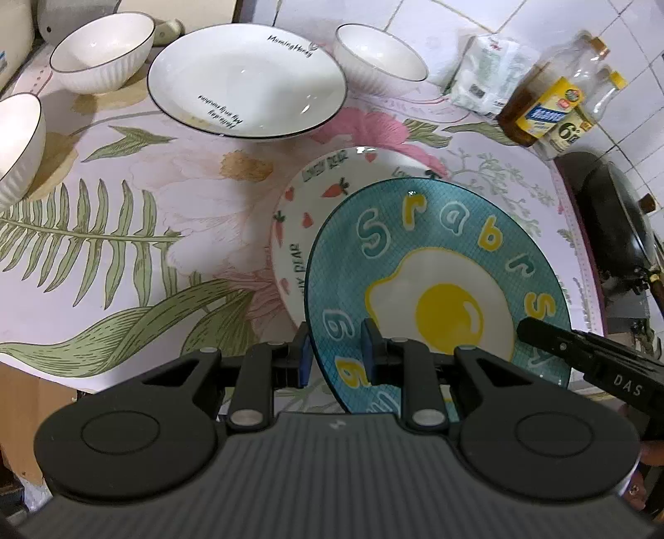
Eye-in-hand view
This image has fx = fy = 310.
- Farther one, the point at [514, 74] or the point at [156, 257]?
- The point at [514, 74]
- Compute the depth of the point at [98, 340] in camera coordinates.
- Around 0.161 m
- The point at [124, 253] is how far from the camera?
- Around 0.189 m
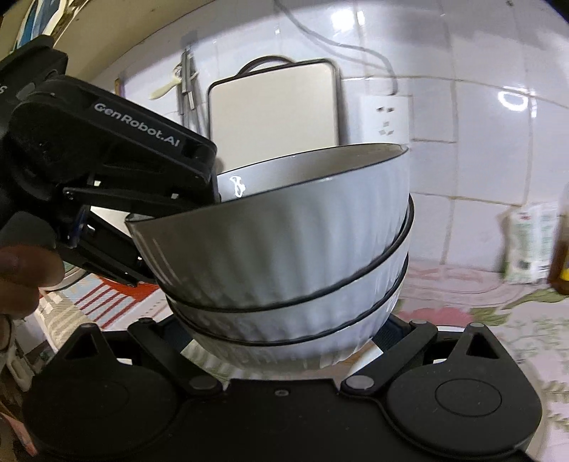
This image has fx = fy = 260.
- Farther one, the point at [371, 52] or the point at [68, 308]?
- The point at [68, 308]
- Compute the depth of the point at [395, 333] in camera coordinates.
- Around 0.097 m
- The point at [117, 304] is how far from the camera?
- Around 0.431 m
